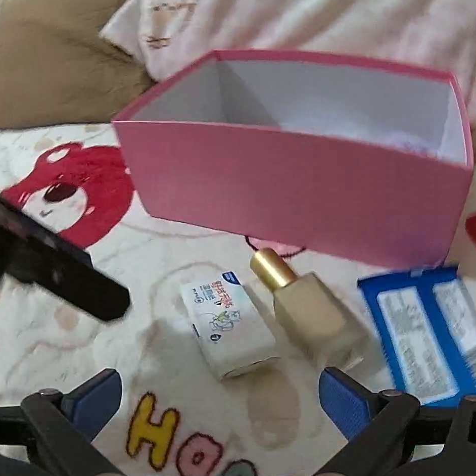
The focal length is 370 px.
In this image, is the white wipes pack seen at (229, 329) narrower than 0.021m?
No.
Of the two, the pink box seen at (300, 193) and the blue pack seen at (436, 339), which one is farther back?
Farther: the pink box
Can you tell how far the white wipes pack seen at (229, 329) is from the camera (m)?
The camera is 0.220m from the white wipes pack seen at (229, 329).
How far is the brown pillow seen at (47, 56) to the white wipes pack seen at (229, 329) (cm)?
It's about 58.8cm.
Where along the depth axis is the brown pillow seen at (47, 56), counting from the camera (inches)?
19.9in or so.
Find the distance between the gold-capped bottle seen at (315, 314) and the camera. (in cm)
Roughly 21.5cm.
